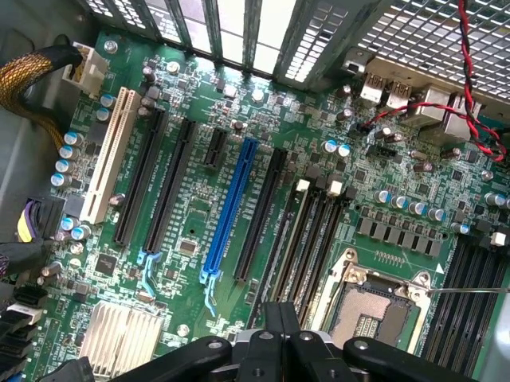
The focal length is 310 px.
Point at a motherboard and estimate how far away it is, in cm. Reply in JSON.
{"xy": [224, 191], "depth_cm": 21.1}
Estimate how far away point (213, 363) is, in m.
0.087
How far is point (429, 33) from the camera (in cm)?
14.5
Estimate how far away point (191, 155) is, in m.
0.209
